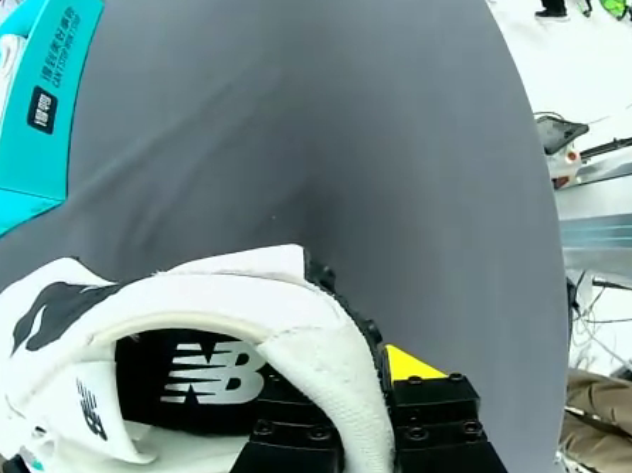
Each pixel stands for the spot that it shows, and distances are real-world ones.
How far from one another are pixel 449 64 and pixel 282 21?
226mm

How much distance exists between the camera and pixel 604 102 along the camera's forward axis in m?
1.102

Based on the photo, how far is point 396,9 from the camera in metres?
0.317

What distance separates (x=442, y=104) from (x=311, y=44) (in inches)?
7.02

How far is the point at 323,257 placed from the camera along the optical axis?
30.7 cm

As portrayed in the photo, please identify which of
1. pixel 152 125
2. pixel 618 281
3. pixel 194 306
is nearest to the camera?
pixel 194 306

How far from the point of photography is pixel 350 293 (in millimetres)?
307

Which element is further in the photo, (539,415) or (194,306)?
(539,415)

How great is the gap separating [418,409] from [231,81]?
0.355m

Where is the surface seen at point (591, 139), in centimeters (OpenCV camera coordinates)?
(145.6, -54.1, 103.6)

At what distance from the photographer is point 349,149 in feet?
1.018

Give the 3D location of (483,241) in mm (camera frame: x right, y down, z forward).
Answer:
(195, 6, 311)

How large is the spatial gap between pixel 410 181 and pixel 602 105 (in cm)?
202.3

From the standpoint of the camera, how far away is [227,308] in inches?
3.11

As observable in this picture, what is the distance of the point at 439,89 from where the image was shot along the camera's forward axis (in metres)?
0.315

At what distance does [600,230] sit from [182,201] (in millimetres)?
763

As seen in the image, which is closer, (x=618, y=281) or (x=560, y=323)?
(x=560, y=323)

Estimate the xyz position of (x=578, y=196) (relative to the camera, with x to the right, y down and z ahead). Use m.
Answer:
(0.641, -0.102, 0.524)

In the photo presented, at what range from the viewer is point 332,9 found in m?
0.314

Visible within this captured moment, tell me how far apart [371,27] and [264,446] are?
0.418 m

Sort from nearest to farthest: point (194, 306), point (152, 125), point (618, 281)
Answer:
1. point (194, 306)
2. point (152, 125)
3. point (618, 281)

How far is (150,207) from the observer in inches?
11.94

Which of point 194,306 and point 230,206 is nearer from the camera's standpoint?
point 194,306
